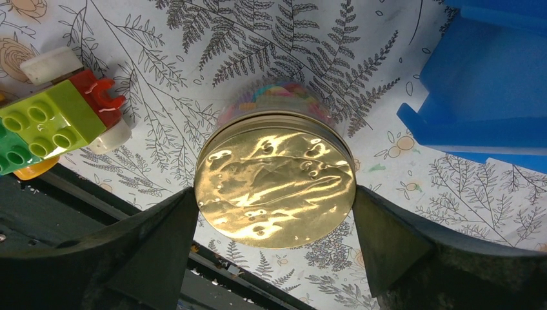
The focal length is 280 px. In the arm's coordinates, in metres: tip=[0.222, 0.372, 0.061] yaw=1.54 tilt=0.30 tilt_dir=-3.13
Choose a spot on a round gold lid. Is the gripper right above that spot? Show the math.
Round gold lid: at (274, 184)
Spot straight below the gripper: (274, 192)
Error right in the image ≈ 0.001 m
Error up in the image ≈ 0.013 m
Image right, in the arm's axes = (cos(yaw), sin(yaw)) = (cos(1.54), sin(1.54)) = (0.031, 1.000)
Image up, in the arm's axes = (-sin(yaw), cos(yaw)) = (-1.000, 0.031)
Move = error right * image right + error up * image up = 0.001 * (0.031, 1.000) + 0.013 * (-1.000, 0.031) = (-0.013, 0.001) m
Goal = tip + move = (0.222, 0.372) + (-0.013, 0.001) = (0.209, 0.373) m
Distance to move = sqrt((-0.013)^2 + 0.001^2) = 0.013 m
Lined up (within 0.02 m)? 0.013 < 0.02, so yes
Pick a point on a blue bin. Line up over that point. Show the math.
Blue bin: at (479, 121)
Spot straight below the gripper: (274, 192)
Error right in the image ≈ 0.078 m
Error up in the image ≈ 0.050 m
Image right, in the arm's axes = (cos(yaw), sin(yaw)) = (cos(1.54), sin(1.54)) = (0.031, 1.000)
Image up, in the arm's axes = (-sin(yaw), cos(yaw)) = (-1.000, 0.031)
Move = error right * image right + error up * image up = 0.078 * (0.031, 1.000) + 0.050 * (-1.000, 0.031) = (-0.048, 0.080) m
Goal = tip + move = (0.222, 0.372) + (-0.048, 0.080) = (0.174, 0.452) m
Distance to move = sqrt((-0.048)^2 + 0.080^2) = 0.093 m
Lined up before moving (within 0.02 m)? 0.093 >= 0.02, so no
